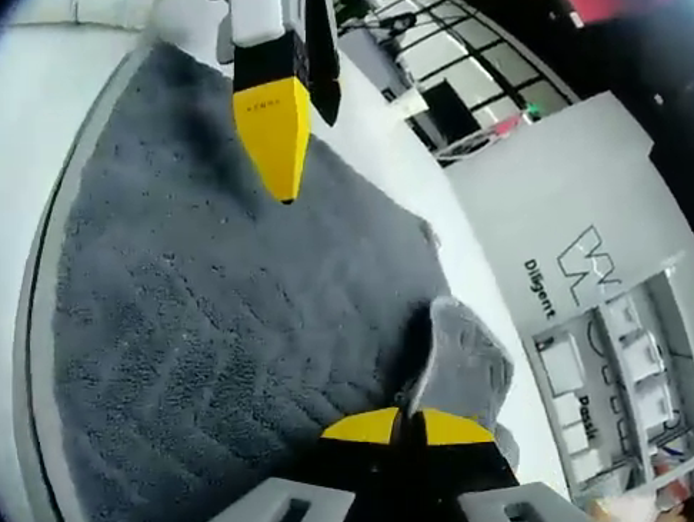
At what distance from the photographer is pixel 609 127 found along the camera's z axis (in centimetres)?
161.3

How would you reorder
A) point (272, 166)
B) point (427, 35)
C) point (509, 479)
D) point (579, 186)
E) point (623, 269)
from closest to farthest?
1. point (509, 479)
2. point (272, 166)
3. point (623, 269)
4. point (579, 186)
5. point (427, 35)

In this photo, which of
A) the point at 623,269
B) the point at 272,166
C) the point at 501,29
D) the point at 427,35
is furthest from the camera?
the point at 427,35

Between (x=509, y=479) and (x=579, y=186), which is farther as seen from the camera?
(x=579, y=186)

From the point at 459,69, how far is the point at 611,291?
3.544 meters

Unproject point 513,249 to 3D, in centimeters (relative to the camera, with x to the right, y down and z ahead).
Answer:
(117.4, -9.0, 192.0)

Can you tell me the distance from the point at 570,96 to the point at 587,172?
140.2cm

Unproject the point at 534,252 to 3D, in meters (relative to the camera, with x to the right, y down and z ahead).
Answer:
(1.316, -0.071, 1.843)

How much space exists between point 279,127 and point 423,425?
0.132 m

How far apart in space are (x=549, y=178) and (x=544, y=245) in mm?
552

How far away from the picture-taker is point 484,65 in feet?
10.738

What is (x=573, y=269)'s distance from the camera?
5.524 feet

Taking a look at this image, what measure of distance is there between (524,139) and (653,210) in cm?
124.6

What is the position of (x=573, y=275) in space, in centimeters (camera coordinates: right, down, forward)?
(156.0, 8.9, 167.6)

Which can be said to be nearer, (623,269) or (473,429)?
(473,429)

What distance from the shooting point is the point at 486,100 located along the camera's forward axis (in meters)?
3.194

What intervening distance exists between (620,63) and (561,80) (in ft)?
3.049

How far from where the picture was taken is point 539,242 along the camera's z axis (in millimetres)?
1840

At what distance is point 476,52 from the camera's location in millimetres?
3331

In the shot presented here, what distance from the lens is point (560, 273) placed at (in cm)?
172.5

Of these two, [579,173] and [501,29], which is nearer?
[579,173]

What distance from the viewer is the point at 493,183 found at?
2072mm

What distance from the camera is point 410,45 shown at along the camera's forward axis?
12.737ft
